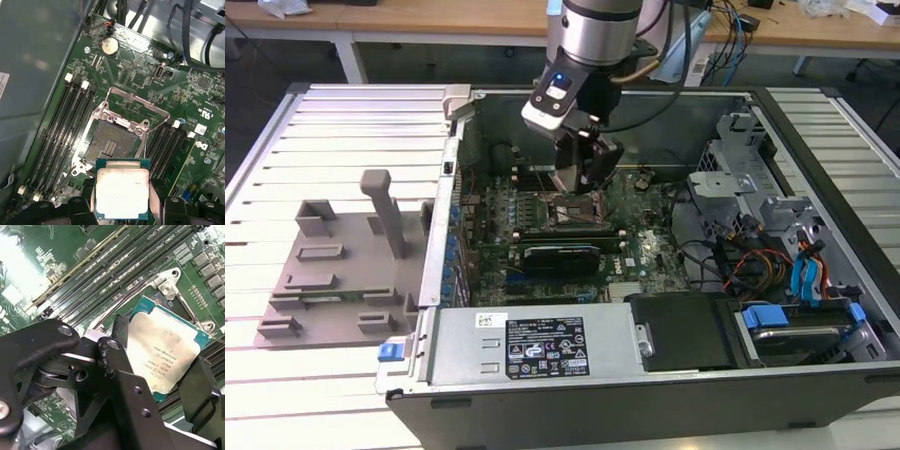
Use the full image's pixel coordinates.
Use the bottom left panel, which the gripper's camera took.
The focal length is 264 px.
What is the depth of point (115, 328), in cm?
13.1
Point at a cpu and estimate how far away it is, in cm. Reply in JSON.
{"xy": [170, 338], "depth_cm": 14.3}
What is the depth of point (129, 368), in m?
0.103
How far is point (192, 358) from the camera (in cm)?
14.8
